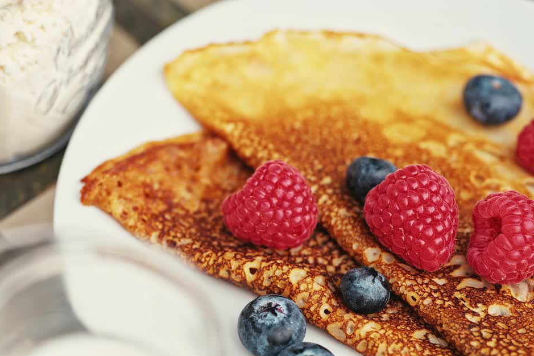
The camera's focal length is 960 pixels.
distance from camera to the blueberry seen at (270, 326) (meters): 0.225
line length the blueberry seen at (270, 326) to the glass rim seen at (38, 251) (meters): 0.057
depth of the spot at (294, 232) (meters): 0.241
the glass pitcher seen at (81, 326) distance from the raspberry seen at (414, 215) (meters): 0.084
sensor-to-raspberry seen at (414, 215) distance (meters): 0.231
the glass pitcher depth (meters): 0.213
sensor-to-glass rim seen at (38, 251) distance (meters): 0.223
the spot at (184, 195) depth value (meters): 0.260
